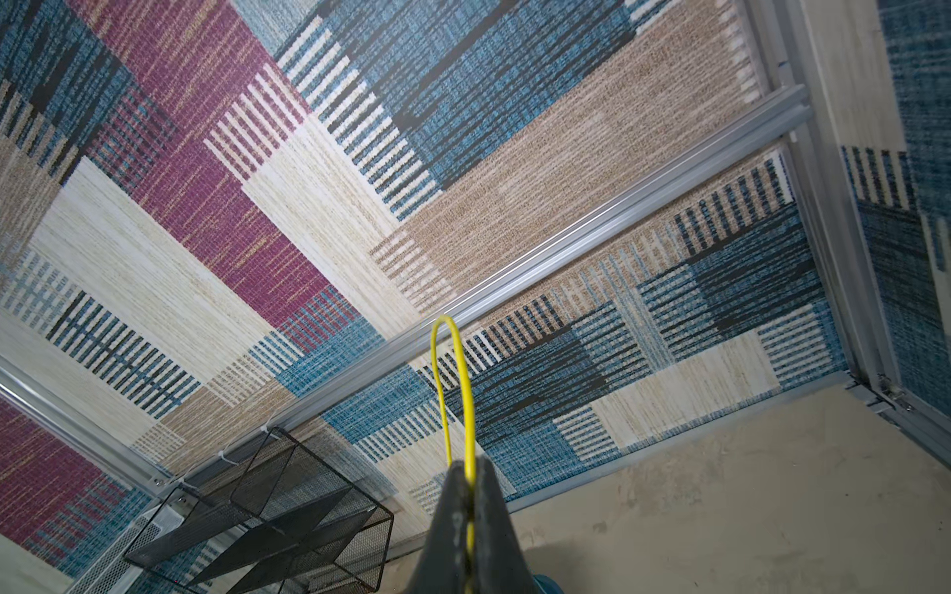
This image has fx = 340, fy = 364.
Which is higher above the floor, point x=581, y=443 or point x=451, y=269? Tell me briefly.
The one that's higher is point x=451, y=269.
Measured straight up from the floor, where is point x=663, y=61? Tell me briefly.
Measured up from the floor, point x=663, y=61 is at 46.8cm.
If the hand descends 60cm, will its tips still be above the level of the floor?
no
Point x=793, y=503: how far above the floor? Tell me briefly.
Point x=793, y=503 is 0.0cm above the floor.
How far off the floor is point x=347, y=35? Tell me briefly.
Measured up from the floor, point x=347, y=35 is at 68.1cm.
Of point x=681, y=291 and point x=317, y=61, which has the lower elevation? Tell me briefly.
Of point x=681, y=291 and point x=317, y=61, point x=681, y=291 is lower.
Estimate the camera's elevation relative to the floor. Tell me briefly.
The lens's height over the floor is 52.1cm.
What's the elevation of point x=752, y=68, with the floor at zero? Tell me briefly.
Measured up from the floor, point x=752, y=68 is at 41.0cm.
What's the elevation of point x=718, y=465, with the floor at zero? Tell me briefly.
Relative to the floor, the height of point x=718, y=465 is 0.0cm.
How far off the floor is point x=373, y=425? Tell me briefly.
Measured up from the floor, point x=373, y=425 is at 25.9cm.
